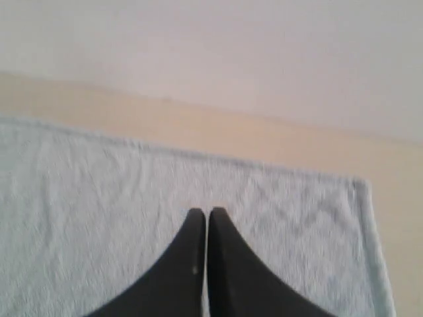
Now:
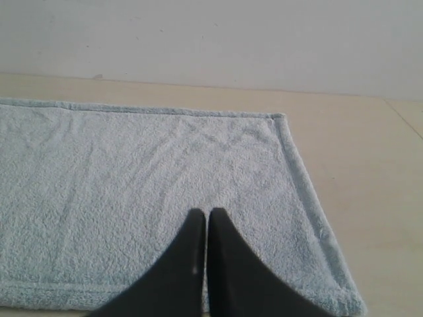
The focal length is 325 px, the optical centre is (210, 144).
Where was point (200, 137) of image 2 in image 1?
[270, 208]
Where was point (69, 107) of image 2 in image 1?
[139, 149]
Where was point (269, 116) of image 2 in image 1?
[351, 184]
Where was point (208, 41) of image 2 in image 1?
[291, 84]
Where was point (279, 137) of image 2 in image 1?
[361, 221]
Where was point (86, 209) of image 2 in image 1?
hidden
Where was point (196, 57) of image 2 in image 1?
[275, 96]
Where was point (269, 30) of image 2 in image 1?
[367, 80]
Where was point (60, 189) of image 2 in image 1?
[127, 273]
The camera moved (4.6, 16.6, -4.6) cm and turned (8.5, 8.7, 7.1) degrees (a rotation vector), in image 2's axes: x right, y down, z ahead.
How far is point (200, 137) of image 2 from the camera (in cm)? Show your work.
Same point in image 1: (270, 208)
Lens distortion: small
Without the rotation = (270, 208) rotated by (-8.5, -8.7, -7.1) degrees = (232, 253)
Parallax in y = 253 - 137 = 116 px
Pixels from centre = 253 - 144 = 109 px
Depth = (focal length * move down - pixels from centre * move ahead) / parallax = (325 * 16.6 - 109 * (-4.6)) / 116 = (5395 - (-501.4)) / 116 = 5896.4 / 116 = 50.8 cm
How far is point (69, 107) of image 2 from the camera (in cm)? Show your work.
Same point in image 1: (139, 149)
Lens distortion: small
Without the rotation = (139, 149) rotated by (-8.5, -8.7, -7.1) degrees = (88, 212)
Parallax in y = 212 - 107 = 105 px
Pixels from centre = 212 - 144 = 68 px
Depth = (focal length * move down - pixels from centre * move ahead) / parallax = (325 * 16.6 - 68 * (-4.6)) / 105 = (5395 - (-312.8)) / 105 = 5707.8 / 105 = 54.4 cm
